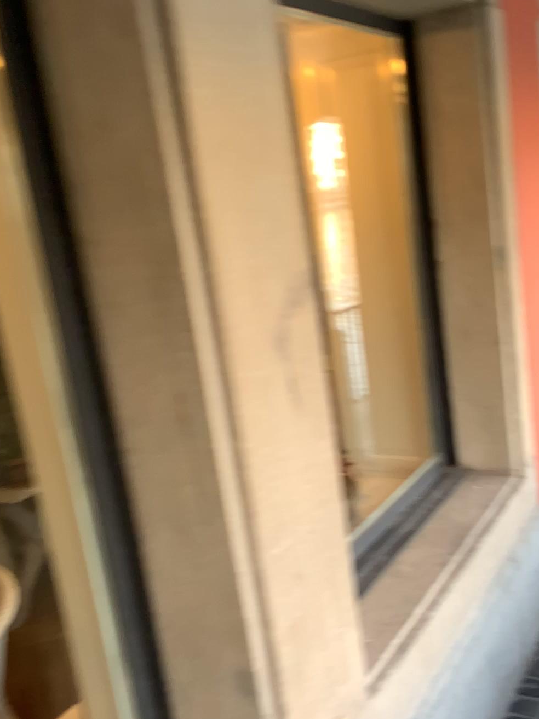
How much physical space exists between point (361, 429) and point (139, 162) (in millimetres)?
1916

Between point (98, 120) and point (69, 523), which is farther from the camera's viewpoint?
point (69, 523)

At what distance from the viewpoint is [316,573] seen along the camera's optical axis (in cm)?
148

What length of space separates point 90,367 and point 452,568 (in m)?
1.18

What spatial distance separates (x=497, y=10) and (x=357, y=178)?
2.08ft

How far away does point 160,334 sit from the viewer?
1.27 m

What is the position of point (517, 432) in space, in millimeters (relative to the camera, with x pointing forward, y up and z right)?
(2659, -228, 772)

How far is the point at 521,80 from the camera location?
2862 millimetres

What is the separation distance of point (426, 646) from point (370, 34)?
5.66 feet

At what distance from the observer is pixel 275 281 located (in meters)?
1.39

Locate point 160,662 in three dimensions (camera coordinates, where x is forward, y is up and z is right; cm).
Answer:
(142, -50, -18)

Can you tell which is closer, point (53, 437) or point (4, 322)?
point (53, 437)

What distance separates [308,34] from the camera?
2.64 m

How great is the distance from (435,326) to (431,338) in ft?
0.20

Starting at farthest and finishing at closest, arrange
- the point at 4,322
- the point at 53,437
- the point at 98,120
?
the point at 4,322 > the point at 53,437 > the point at 98,120

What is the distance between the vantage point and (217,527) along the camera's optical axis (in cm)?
129

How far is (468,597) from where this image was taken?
2.18 metres

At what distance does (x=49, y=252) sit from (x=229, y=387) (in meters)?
0.33

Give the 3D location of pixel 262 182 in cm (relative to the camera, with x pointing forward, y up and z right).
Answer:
(137, 27, -1)

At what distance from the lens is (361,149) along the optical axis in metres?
2.75

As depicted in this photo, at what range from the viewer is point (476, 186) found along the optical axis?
100 inches

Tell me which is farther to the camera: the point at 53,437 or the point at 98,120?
the point at 53,437

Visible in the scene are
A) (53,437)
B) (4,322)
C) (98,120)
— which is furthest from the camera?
(4,322)
